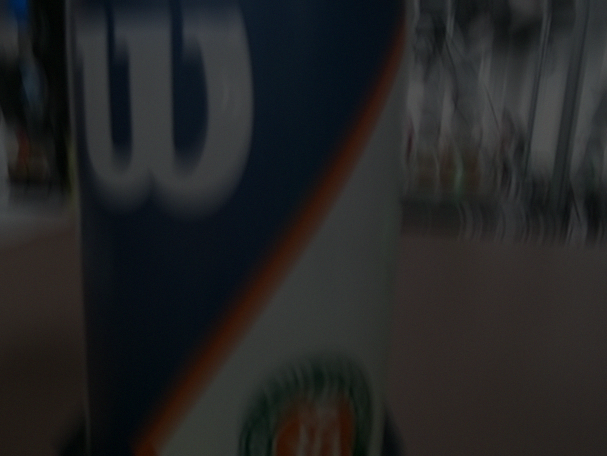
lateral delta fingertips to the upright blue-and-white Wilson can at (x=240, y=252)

0.005 meters to the right

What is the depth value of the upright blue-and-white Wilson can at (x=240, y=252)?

approx. 0.094 meters

